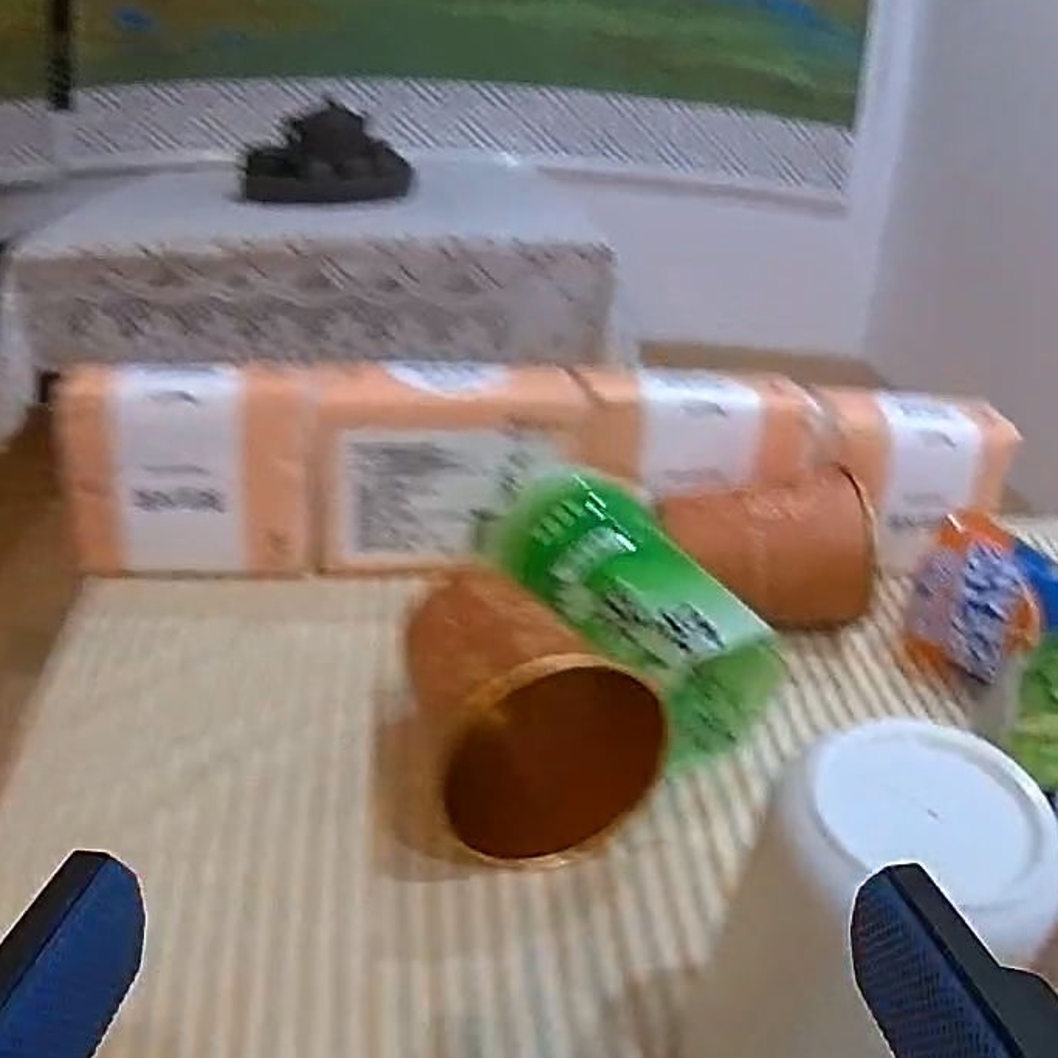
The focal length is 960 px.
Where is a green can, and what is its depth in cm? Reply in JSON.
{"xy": [575, 538], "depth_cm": 35.0}
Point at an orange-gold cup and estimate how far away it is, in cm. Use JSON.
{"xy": [550, 741], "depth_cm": 30.6}
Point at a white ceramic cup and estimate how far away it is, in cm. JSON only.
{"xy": [783, 1055], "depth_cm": 18.8}
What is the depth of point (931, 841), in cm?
17.6
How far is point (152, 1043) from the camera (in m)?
0.22
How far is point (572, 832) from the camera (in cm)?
29.5
